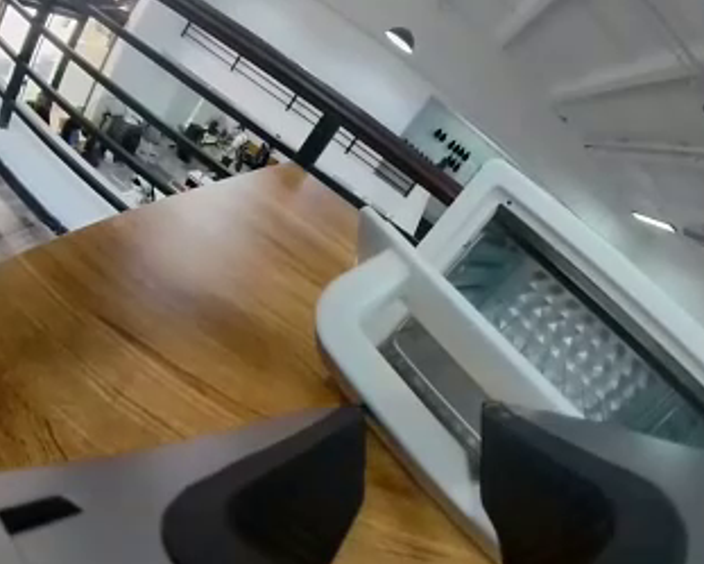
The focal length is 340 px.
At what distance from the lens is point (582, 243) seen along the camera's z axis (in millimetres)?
200

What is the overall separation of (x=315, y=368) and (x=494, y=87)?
622.6cm

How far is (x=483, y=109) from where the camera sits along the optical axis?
5.212 metres

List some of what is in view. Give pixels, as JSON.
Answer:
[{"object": "handle", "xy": [390, 347]}]

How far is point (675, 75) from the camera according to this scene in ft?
6.995

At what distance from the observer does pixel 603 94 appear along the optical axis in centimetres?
359.1

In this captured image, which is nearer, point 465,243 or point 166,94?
point 465,243

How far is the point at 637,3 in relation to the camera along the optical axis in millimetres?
1848

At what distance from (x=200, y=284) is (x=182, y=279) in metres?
0.019

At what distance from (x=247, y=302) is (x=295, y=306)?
0.065m

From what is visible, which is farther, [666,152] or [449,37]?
[449,37]

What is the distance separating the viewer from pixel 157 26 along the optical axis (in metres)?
4.970

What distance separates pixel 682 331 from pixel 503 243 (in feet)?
0.472

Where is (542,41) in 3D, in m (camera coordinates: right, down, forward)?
(2.658, -3.484, 3.718)

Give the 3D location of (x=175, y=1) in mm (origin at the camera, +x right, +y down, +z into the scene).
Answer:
(-623, -879, 871)

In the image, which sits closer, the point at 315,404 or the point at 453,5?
the point at 315,404

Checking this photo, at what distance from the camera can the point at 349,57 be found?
5226 millimetres

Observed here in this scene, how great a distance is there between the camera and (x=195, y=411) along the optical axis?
245 mm
